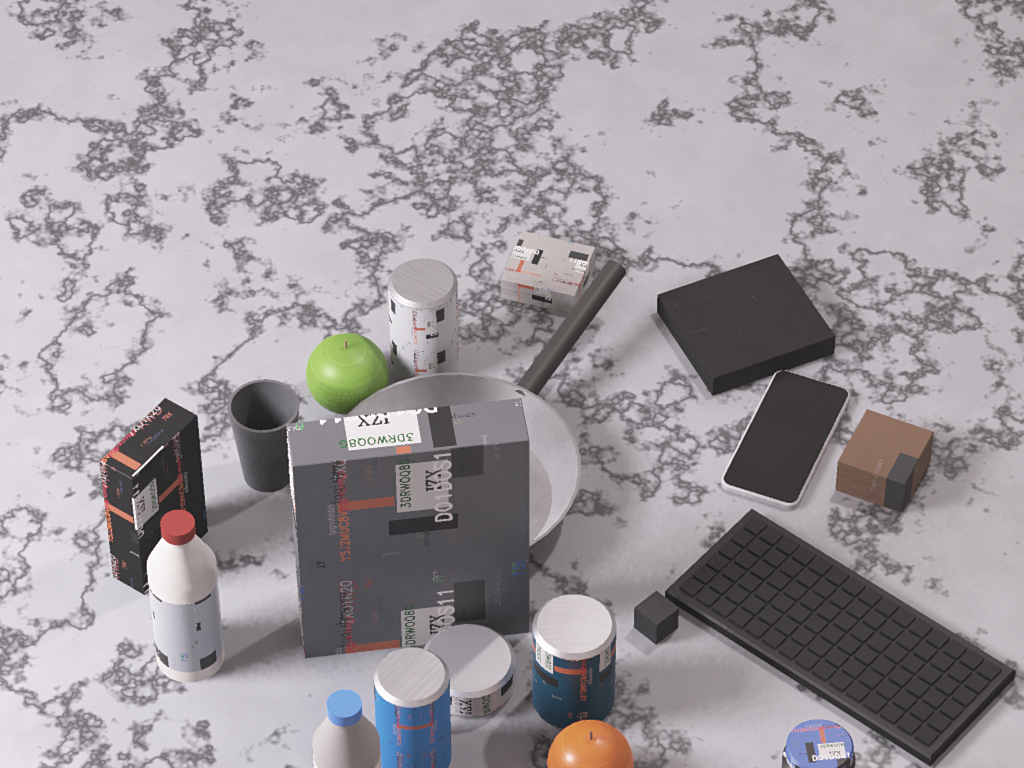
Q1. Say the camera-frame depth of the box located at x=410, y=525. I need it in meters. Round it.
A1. 3.6 m

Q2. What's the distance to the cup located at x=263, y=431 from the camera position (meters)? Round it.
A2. 3.8 m

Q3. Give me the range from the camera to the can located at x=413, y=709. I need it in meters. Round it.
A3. 3.6 m

